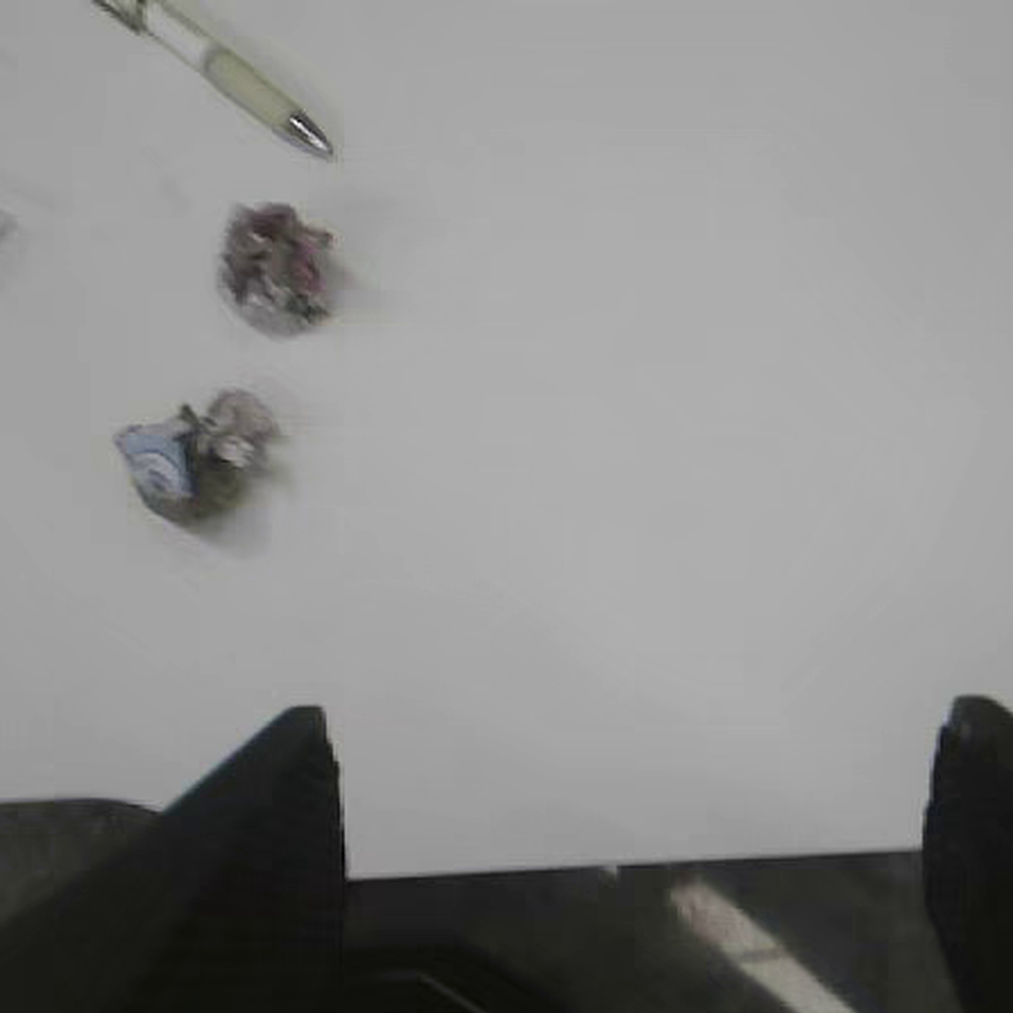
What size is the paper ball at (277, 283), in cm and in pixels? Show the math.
Physical size: about 4.0 cm
Edge pixels: (277, 202), (277, 334)
Apparent size = 334 - 202 = 132 px
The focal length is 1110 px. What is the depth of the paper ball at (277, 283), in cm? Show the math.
Distance = focal length * physical size / apparent size = 1110 * 4.0 / 132 = 33.6 cm
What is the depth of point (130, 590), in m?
0.318
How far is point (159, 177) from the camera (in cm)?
36.5
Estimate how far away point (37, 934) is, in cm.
7.6
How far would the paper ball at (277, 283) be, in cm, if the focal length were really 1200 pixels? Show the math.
Distance = focal length * physical size / apparent size = 1200 * 4.0 / 132 = 36.4 cm
